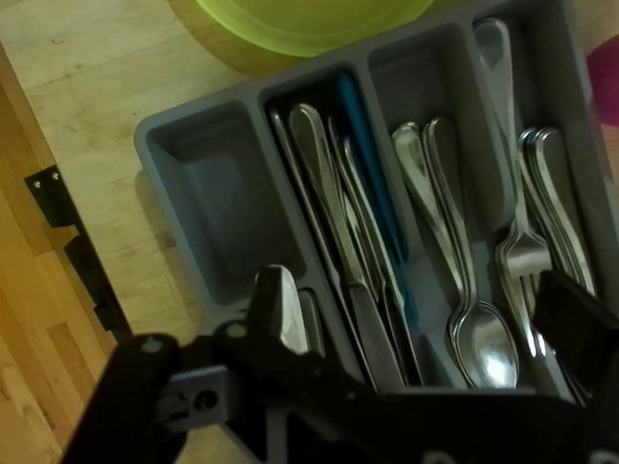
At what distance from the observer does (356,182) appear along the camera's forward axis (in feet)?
0.95

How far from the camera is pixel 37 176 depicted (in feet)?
3.11

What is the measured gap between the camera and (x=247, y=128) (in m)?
0.30

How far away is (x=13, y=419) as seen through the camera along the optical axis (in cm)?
133.3

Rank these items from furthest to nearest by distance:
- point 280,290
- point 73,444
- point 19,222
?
point 19,222, point 280,290, point 73,444

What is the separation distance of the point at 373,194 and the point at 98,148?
179 mm

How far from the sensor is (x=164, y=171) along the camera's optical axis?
10.89 inches

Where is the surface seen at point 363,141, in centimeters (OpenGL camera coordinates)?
(3.2, 5.4, -27.9)

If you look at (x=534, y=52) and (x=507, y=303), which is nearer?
(x=534, y=52)

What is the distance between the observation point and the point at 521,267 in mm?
308

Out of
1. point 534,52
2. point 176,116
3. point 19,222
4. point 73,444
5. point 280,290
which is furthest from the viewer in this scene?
point 19,222

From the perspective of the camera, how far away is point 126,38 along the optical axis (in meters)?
0.29

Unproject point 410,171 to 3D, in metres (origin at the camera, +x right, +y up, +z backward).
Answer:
(0.065, 0.039, -0.305)

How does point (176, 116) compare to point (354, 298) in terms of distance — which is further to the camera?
point (354, 298)

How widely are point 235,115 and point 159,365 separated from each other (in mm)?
217

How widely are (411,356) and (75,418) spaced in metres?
1.32

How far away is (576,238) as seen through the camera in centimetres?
30.1

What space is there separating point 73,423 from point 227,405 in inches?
57.92

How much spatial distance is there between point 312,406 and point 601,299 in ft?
0.99

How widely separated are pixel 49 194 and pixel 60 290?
1.341 feet

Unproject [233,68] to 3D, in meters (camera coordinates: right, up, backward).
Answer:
(-0.048, 0.104, -0.301)

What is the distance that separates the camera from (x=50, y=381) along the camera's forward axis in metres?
1.31

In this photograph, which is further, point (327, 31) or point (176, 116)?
point (327, 31)
